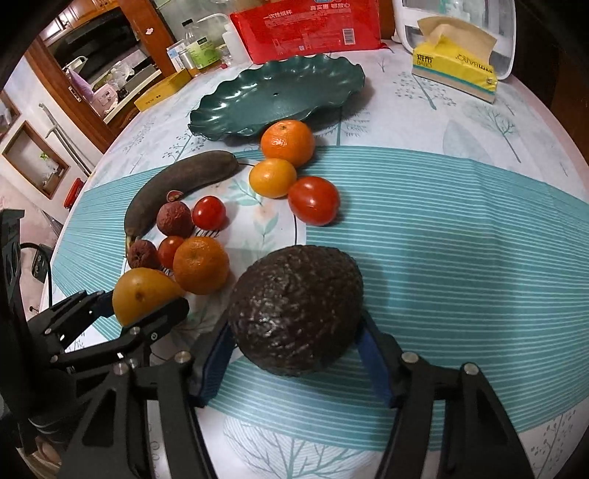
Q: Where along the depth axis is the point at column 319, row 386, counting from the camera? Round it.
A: Approximately 0.11 m.
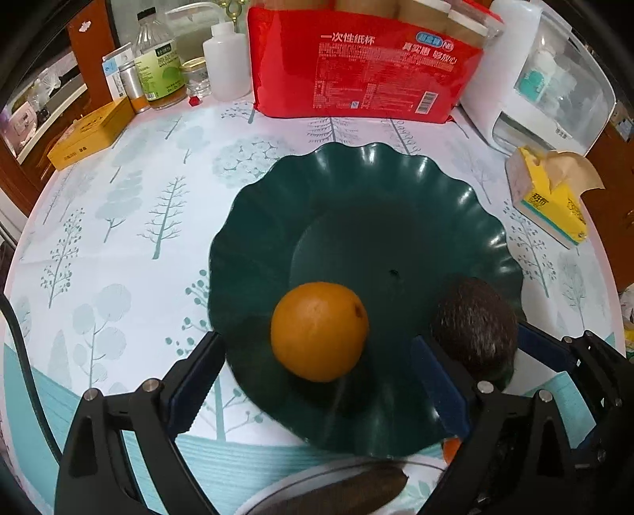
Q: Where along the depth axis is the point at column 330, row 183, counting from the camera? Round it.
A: Approximately 0.20 m.
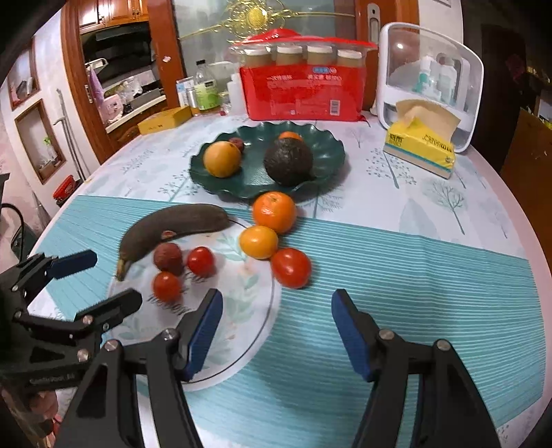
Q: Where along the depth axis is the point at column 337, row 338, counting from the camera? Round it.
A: Approximately 0.15 m.
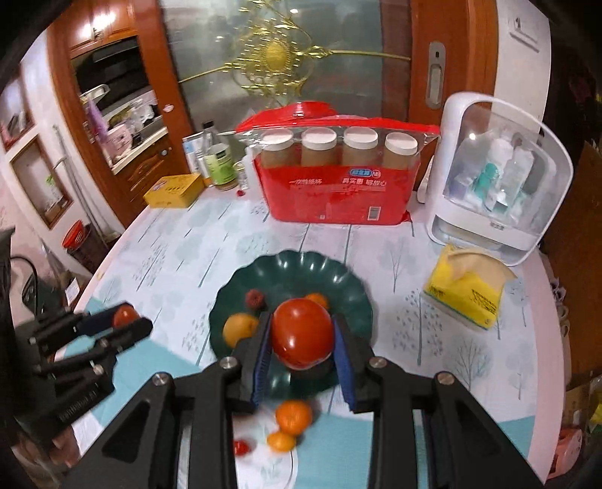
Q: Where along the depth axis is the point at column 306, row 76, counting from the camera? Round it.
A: Approximately 0.40 m.
